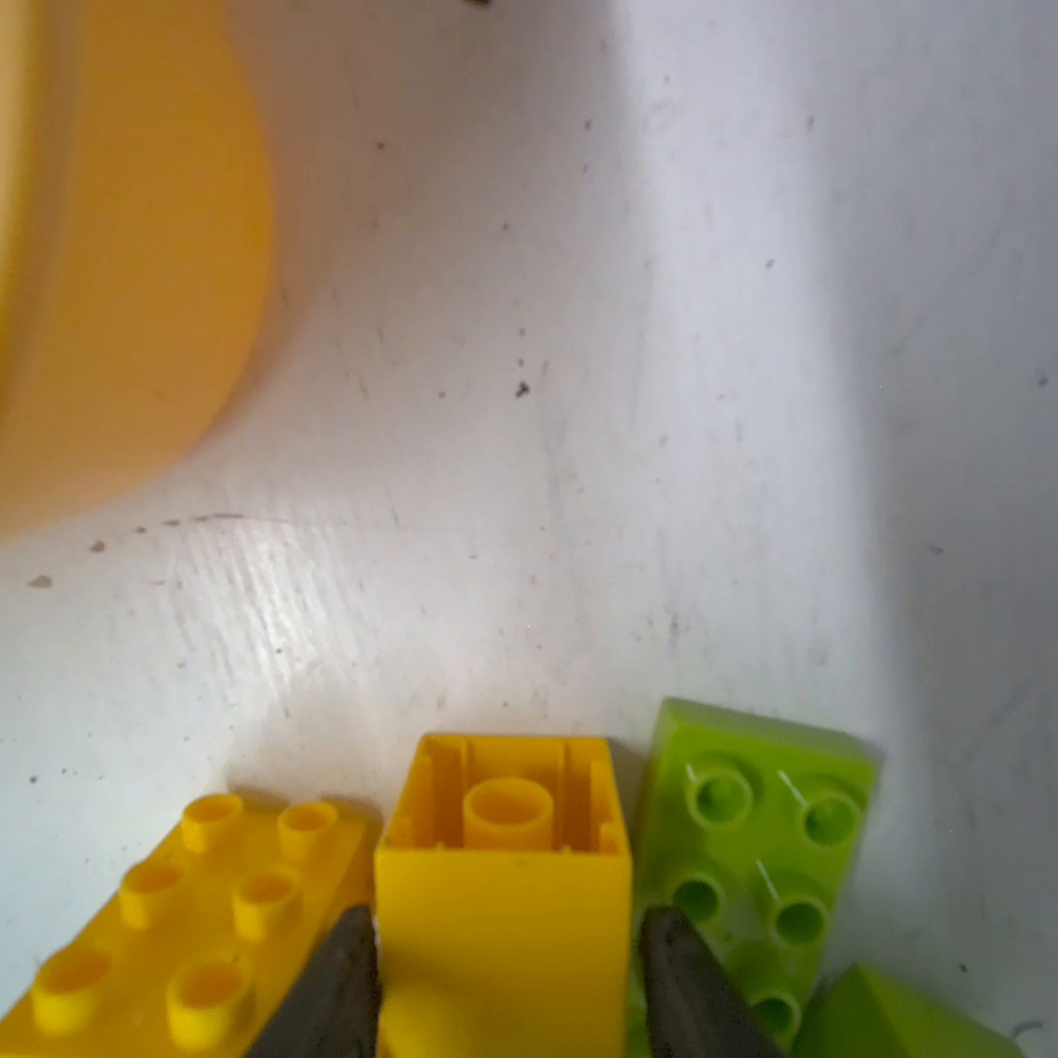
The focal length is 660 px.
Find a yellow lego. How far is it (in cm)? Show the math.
Position in the image: (500, 861)
Edges: (380, 929), (629, 935)
Size in the image = √((629 − 380)² + (935 − 929)²) = 249 px
Actual size ≈ 3.1 cm
Depth = focal length × actual size / size in the image = 660 × 3.1 / 249 = 8.2 cm
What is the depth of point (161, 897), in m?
0.092
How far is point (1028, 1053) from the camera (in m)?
0.120
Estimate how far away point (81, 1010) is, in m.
0.076
